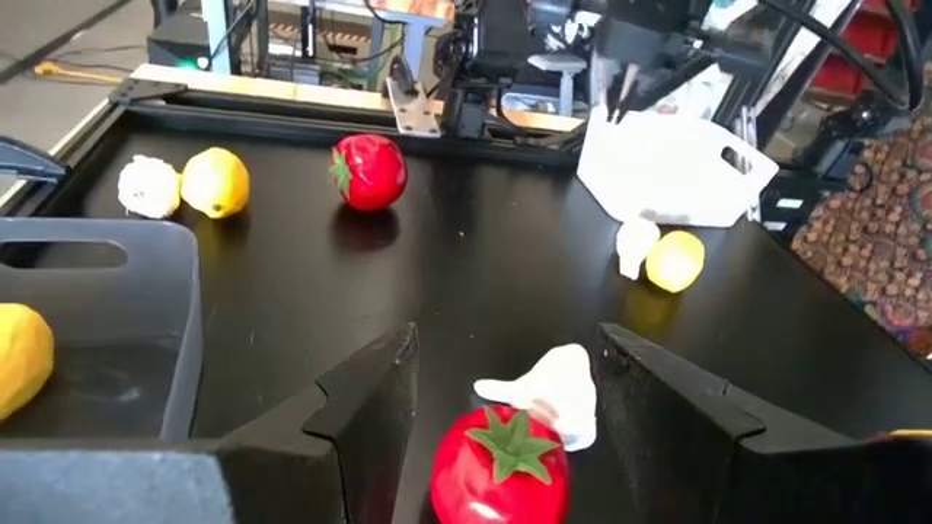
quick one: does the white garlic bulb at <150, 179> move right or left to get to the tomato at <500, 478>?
right
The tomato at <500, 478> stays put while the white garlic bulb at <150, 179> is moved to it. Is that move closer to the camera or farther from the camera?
closer
